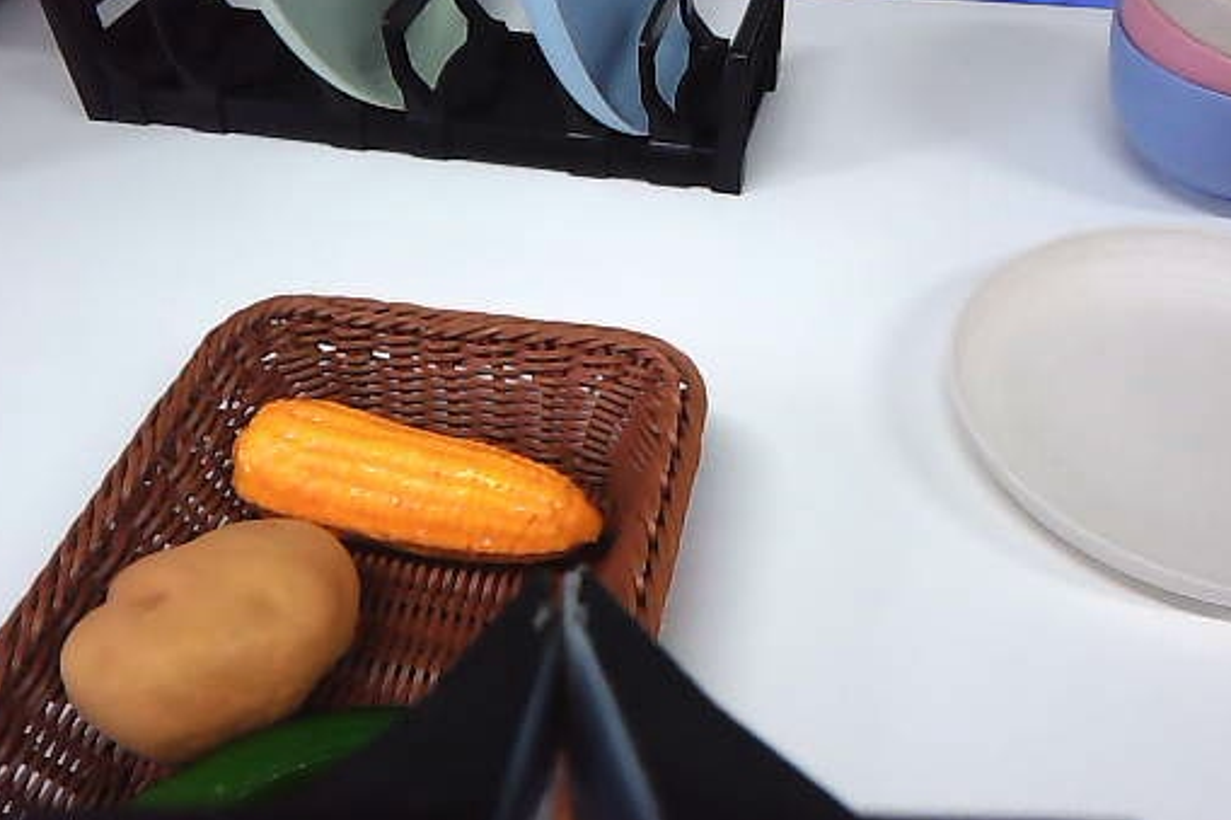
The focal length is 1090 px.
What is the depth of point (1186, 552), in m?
0.39
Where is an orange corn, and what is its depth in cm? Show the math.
Position in the image: (409, 484)
Opposite edges: (235, 441), (600, 537)
Size in the image = √((600 - 235)² + (537 - 441)²) = 377 px
Actual size ≈ 13.4 cm
Depth = focal length · actual size / size in the image = 1090 · 13.4 / 377 = 38.7 cm
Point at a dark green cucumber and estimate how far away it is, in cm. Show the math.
Position in the image: (267, 760)
Opposite edges: (257, 731), (278, 785)
Size in the image = √((278 - 257)² + (785 - 731)²) = 58 px
Actual size ≈ 1.7 cm
Depth = focal length · actual size / size in the image = 1090 · 1.7 / 58 = 31.9 cm
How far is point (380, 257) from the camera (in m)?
0.56
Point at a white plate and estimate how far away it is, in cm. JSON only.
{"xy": [1162, 407], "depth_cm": 44.4}
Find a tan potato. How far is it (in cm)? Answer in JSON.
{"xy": [209, 632], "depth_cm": 31.5}
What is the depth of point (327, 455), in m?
0.38
